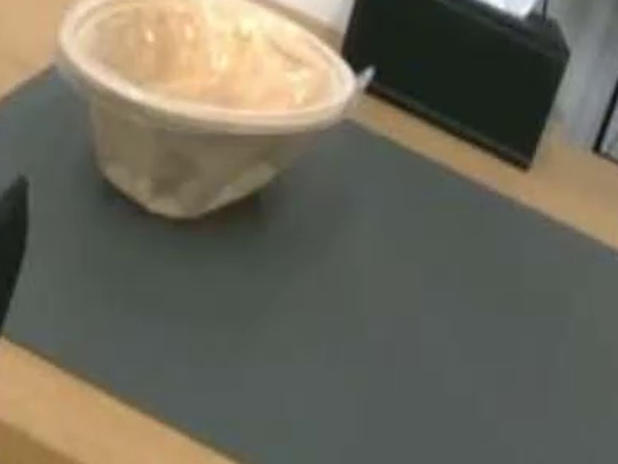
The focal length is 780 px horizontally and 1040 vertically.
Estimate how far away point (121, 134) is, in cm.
41.3
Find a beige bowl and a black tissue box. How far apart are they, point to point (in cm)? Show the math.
Beige bowl: pixel (178, 44), depth ≈ 51.5 cm
Black tissue box: pixel (472, 68), depth ≈ 72.0 cm
Gap across the image ≈ 24.9 cm
Depth gap = 72.0 − 51.5 = 20.5 cm
Straight-line distance = √(gap across the image² + depth gap²) = √(24.9² + 20.5²) = 32.3 cm
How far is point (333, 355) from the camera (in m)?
0.405
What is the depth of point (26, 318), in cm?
34.9
